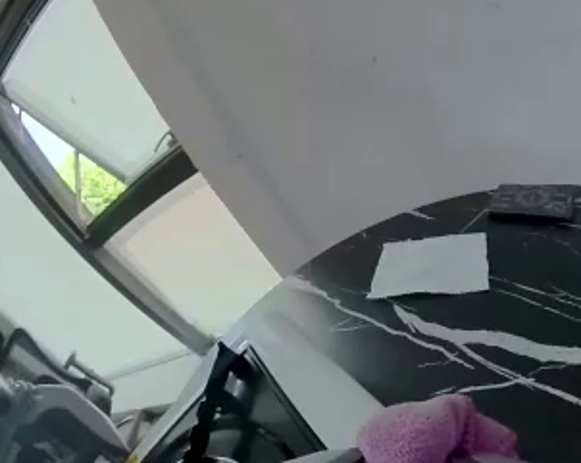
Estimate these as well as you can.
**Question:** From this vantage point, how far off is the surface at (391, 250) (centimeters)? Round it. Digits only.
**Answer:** 33

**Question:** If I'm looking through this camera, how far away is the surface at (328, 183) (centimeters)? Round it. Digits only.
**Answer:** 63

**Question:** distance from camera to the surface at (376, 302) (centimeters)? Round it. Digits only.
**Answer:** 28

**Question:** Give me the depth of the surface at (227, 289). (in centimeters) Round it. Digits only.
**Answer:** 139

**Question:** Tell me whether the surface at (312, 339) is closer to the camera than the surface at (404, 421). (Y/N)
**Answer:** N

